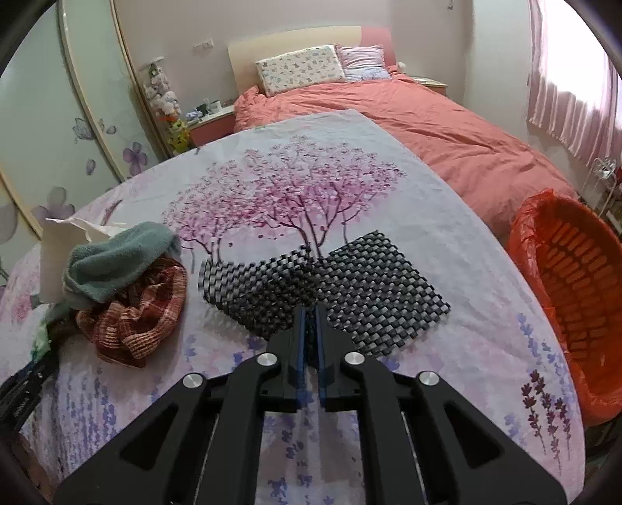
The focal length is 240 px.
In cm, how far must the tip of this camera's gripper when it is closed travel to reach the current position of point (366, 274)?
4.1

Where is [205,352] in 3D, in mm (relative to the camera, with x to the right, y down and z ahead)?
(-63, 60, 125)

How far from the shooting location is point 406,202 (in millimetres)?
181

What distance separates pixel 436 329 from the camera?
4.45 inches

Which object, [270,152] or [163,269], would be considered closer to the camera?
[163,269]

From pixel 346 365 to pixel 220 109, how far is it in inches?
84.08

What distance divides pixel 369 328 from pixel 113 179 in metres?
1.740

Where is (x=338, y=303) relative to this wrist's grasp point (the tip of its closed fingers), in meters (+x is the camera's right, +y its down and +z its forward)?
(0.013, -0.009, 0.000)

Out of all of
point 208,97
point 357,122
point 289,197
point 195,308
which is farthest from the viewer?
point 208,97

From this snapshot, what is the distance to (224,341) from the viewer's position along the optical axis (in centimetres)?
12.9

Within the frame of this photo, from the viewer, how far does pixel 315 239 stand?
0.170 m

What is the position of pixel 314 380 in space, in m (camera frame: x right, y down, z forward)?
(0.002, 0.064, 0.108)

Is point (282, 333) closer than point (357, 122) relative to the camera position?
Yes

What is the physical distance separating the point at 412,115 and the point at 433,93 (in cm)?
60.9

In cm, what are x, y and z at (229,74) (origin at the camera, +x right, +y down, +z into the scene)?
(-70.6, -153.7, 153.9)

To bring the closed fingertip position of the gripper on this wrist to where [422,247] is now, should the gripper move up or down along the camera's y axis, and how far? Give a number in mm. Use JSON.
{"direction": "up", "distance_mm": 41}

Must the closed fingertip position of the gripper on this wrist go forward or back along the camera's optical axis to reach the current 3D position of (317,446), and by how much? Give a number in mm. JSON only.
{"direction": "back", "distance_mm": 43}

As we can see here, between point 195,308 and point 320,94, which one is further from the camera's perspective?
point 320,94

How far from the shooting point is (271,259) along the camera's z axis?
0.157 meters

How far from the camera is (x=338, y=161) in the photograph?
0.775 ft

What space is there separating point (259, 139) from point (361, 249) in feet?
0.823

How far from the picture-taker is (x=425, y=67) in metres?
1.747

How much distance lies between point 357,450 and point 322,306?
75 millimetres

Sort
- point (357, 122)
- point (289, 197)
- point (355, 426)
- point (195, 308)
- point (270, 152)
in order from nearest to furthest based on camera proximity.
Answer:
point (355, 426)
point (195, 308)
point (289, 197)
point (270, 152)
point (357, 122)

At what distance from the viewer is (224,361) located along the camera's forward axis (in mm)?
121

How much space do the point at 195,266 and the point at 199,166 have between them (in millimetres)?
193

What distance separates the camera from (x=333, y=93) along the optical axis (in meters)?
1.358
